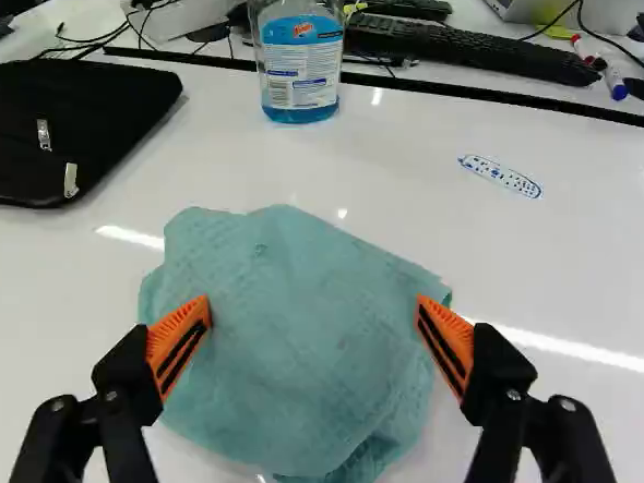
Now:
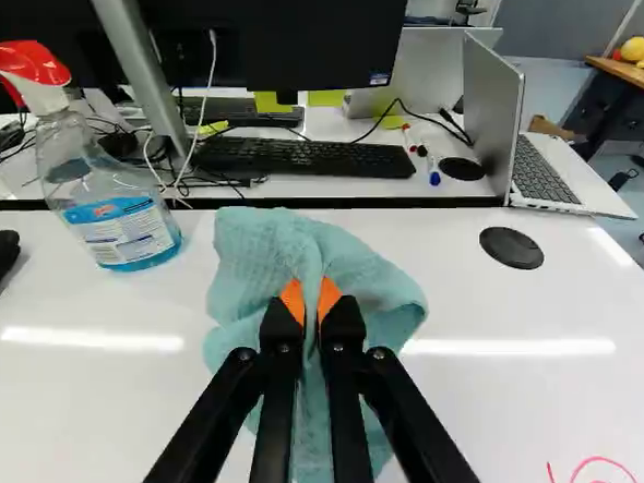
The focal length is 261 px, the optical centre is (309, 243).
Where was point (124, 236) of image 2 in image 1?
[305, 71]
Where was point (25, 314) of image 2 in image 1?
[197, 140]
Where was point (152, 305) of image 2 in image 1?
[317, 153]
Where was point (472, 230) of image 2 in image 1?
out of view
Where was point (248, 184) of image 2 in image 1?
[400, 65]
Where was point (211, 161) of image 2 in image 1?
[362, 34]
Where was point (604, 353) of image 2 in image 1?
out of view
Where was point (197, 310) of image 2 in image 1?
[364, 164]
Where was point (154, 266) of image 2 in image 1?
[316, 121]
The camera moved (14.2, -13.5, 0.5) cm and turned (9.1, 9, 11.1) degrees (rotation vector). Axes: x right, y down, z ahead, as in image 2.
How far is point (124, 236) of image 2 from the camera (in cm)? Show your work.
Match in image 1: (305, 71)
Lens distortion: small
Corrected for the turn = (305, 71) rotated by (-9.1, -9, -11.1) degrees = (238, 129)
Disparity in x = 238 − 124 = 114 px
Pixels from centre = 238 − 309 = -71 px
Depth = (focal length × move right − pixels from centre × move ahead) / disparity = (261 × 14.2 − (-71) × 0.5) / 114 = (3706.2 − (-35.5)) / 114 = 3741.7 / 114 = 32.8 cm
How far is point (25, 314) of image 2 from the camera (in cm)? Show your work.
Match in image 1: (197, 140)
Lens distortion: too large to triangulate
Depth by eye ≈ 31.8 cm
